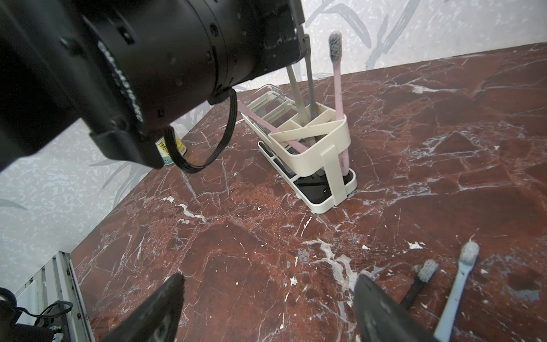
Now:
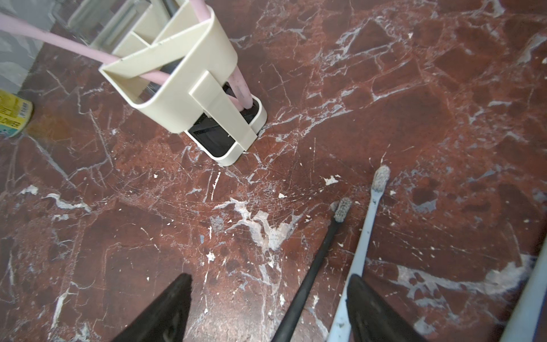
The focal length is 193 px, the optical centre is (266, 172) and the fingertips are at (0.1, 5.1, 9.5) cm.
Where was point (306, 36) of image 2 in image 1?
[396, 136]
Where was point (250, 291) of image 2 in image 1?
[326, 323]
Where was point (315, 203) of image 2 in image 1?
[398, 261]
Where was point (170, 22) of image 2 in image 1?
[316, 117]
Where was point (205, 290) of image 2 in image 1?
[284, 308]
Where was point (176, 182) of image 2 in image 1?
[274, 216]
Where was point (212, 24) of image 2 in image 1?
[345, 121]
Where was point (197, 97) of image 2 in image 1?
[323, 158]
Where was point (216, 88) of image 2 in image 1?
[335, 155]
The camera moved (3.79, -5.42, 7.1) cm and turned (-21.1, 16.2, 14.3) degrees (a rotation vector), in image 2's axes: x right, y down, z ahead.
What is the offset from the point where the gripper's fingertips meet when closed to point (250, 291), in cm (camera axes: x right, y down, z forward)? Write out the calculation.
Match in image 1: (326, 323)
Lens distortion: small
With the camera's turn undone = (326, 323) rotated by (21.1, -16.2, -14.3) degrees = (284, 218)
Disparity in y = 218 - 291 = -73 px
Pixels from centre = 218 - 172 = 46 px
Depth = (focal length * move down - pixels from centre * move ahead) / disparity = (193 * (-5.42) - 46 * 7.1) / (-73) = (-1046.06 - 326.6) / (-73) = -1372.66 / (-73) = 18.8 cm
Right of the camera: about -1.6 cm
Down from the camera: about 10.9 cm
Offset = (right, down, depth) - fingertips = (-1.6, 10.9, 18.8) - (0.1, 5.1, 9.5) = (-1.7, 5.8, 9.3) cm
Is that point where the fingertips would close? no
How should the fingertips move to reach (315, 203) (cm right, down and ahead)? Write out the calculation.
Match in image 1: (398, 261)
Lens distortion: small, but non-square pixels can throw off triangulation
Estimated depth: about 18.6 cm
Right of the camera: about 4.7 cm
Down from the camera: about 2.8 cm
Offset = (right, down, depth) - fingertips = (4.7, 2.8, 18.6) - (0.1, 5.1, 9.5) = (4.6, -2.3, 9.1) cm
Is that point where the fingertips would close? no
